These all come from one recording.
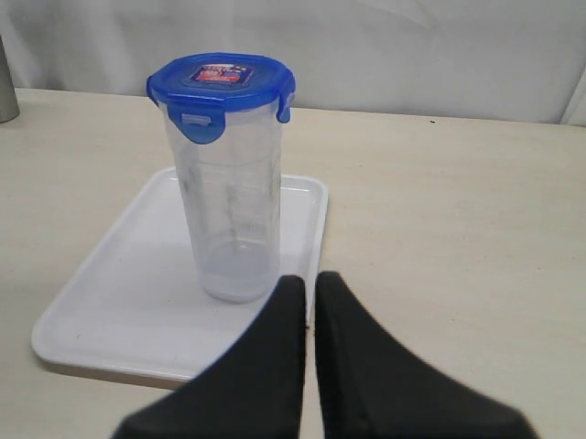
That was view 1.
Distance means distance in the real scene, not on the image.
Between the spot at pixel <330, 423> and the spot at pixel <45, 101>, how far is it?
769 mm

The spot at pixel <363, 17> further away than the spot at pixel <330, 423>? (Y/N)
Y

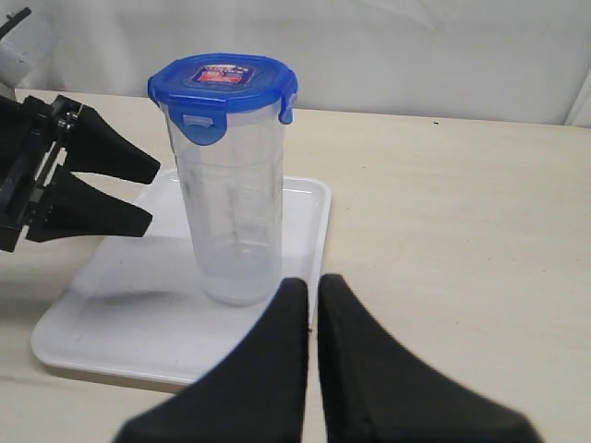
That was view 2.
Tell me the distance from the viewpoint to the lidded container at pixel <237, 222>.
319 mm

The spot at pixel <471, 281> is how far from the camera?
392 mm

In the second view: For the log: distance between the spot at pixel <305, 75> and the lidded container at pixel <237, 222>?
416 mm

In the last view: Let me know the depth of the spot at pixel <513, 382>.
312 mm

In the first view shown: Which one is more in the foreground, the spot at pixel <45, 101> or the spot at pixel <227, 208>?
the spot at pixel <227, 208>

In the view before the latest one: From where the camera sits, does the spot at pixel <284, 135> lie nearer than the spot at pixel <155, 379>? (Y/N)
N

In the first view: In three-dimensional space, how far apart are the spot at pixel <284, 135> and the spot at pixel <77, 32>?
367 mm

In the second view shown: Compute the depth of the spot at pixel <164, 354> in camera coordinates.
328 mm

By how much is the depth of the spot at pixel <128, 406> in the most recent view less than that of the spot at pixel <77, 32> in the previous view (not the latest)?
401 mm

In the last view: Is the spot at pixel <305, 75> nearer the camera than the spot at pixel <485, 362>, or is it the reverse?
the spot at pixel <485, 362>

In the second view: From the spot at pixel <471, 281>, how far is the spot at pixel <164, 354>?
256 mm

